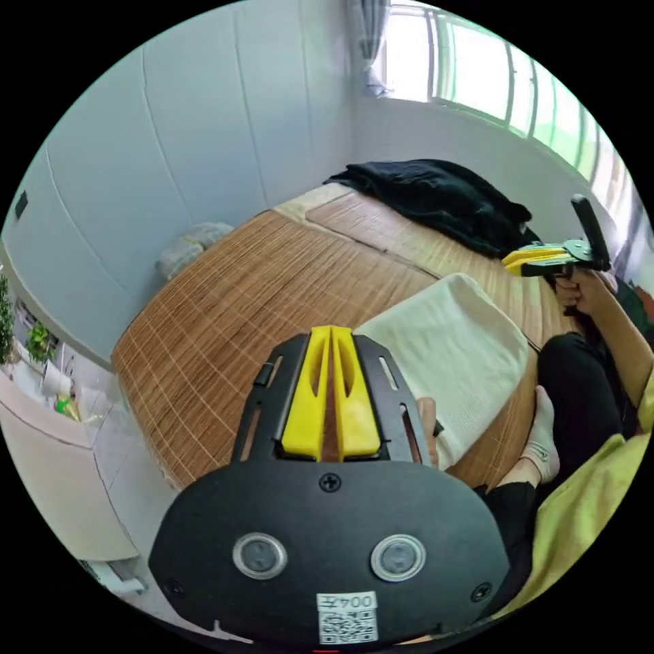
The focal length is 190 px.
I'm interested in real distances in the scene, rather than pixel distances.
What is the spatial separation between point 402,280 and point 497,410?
1.880 ft

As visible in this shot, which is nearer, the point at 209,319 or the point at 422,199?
the point at 209,319

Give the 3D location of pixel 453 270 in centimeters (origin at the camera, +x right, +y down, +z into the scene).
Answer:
(56.2, -29.3, 75.6)

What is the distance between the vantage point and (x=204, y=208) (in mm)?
1305

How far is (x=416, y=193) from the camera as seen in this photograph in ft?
3.22

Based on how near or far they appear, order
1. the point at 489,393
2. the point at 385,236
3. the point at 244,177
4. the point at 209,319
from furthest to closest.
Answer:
the point at 244,177
the point at 385,236
the point at 209,319
the point at 489,393

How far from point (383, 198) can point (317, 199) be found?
44.3 centimetres

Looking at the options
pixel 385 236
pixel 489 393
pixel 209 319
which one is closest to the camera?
pixel 489 393

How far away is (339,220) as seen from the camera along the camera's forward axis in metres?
0.95

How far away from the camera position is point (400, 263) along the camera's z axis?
0.76 meters

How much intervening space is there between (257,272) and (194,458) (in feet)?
2.28

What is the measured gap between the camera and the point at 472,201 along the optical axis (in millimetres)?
803

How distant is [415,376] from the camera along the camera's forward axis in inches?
17.37

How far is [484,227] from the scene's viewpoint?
2.623ft

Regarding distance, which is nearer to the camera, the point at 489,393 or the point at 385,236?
the point at 489,393

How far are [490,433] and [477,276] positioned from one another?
2.267 ft

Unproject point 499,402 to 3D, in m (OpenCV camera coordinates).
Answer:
(0.509, 0.210, 0.428)

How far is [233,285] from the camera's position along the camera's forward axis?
700mm

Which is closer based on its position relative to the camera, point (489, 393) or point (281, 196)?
point (489, 393)

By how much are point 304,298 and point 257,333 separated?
20.2 centimetres

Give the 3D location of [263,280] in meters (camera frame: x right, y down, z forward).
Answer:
(-0.268, -0.209, 0.711)

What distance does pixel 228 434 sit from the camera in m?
0.43

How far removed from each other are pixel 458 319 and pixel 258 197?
2.13m
